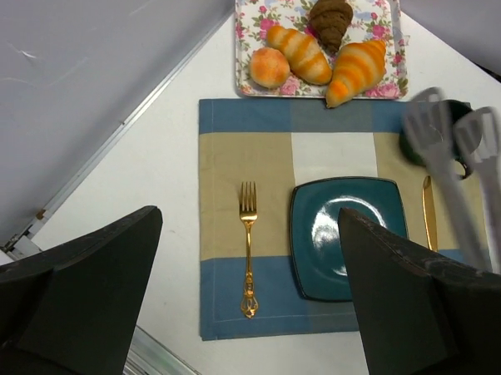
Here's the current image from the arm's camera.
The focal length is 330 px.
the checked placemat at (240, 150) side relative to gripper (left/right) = left
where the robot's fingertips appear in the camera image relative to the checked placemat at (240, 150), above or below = below
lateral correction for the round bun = right
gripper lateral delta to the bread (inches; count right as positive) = 6
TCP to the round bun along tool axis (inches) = 15
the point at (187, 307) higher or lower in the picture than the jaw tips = lower
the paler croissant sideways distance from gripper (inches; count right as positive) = 3
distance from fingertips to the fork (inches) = 14
